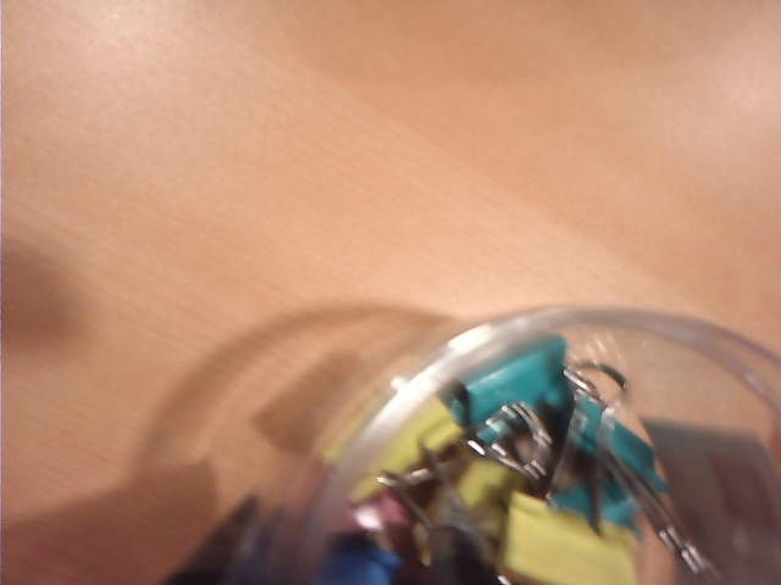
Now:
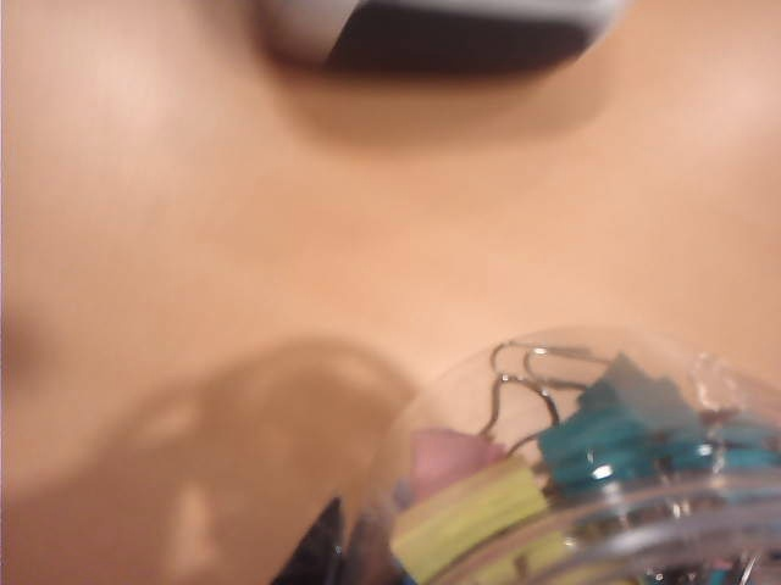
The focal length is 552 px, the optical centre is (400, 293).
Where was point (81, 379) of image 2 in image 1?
[114, 243]
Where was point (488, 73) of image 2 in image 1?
out of view
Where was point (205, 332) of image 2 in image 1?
[296, 195]
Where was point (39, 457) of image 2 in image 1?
[46, 352]
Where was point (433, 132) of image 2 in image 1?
out of view
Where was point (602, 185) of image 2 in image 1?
out of view
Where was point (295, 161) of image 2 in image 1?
out of view
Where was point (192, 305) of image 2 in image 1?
[280, 154]
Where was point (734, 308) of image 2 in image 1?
out of view
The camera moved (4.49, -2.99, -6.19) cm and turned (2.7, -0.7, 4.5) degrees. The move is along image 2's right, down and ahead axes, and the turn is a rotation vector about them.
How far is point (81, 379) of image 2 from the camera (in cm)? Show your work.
In image 1: (114, 243)
Lens distortion: small
Corrected for the turn = (114, 243) rotated by (-2.7, 0.7, -4.5) degrees = (121, 291)
Parallax in y = 291 − 379 = -88 px
Pixels from centre = 291 − 293 = -2 px
Depth = (focal length × move down − pixels from centre × move ahead) / parallax = (552 × (-2.99) − (-2) × (-6.19)) / (-88) = (-1650.48 − 12.38) / (-88) = -1662.86 / (-88) = 18.9 cm
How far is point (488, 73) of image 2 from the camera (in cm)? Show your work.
In image 1: out of view, so can't triangulate
Estimated depth ≈ 23.6 cm
